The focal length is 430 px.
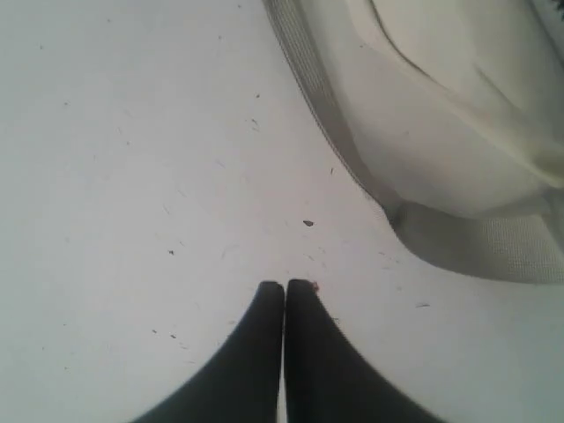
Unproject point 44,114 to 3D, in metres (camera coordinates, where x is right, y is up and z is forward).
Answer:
(-0.126, 0.041, 0.233)

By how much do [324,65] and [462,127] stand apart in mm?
87

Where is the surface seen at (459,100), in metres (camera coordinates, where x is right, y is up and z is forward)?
(0.100, 0.051, 0.244)

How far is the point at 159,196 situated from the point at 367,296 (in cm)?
13.5

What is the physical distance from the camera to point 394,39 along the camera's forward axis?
236 mm

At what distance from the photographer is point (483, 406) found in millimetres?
273

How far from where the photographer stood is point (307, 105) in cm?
24.2

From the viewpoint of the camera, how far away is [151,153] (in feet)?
0.79

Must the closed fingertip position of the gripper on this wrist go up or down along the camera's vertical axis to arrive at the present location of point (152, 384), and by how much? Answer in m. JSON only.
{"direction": "down", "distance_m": 0.081}

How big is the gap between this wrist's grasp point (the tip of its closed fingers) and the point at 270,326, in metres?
0.03

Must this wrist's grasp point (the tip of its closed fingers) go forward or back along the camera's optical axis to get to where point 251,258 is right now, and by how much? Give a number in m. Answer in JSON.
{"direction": "forward", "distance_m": 0.131}

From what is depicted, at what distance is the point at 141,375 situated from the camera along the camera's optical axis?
0.835 ft

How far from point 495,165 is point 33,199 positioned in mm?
261

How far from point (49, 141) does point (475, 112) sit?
0.769 feet

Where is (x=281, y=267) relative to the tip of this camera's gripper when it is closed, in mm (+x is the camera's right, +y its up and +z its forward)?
(-1, -12, 133)

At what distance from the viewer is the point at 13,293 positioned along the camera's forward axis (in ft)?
0.80

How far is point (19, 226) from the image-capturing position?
0.783 feet

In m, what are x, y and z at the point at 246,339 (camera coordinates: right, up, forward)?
(-0.007, -0.029, 0.084)

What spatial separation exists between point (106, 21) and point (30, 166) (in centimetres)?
8.8

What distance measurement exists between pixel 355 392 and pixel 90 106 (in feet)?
0.71

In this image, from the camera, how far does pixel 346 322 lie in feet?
0.85

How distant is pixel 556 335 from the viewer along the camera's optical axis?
0.27 meters
